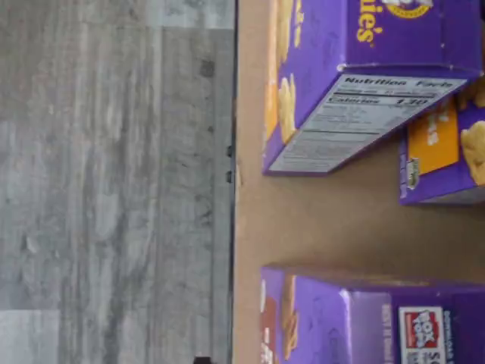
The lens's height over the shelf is 33.2 centimetres.
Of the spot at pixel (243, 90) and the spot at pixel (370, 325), the spot at pixel (370, 325) is higher.
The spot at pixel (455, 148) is 7.9 centimetres above the shelf.
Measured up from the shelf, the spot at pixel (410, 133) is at 2.3 centimetres.
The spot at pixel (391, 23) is 20.1 centimetres above the shelf.
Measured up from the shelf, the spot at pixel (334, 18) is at 19.3 centimetres.
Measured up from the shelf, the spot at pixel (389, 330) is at 20.2 centimetres.
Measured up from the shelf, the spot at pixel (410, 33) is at 20.1 centimetres.
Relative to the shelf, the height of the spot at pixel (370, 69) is 19.9 centimetres.
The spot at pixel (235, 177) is 0.0 centimetres above the shelf.
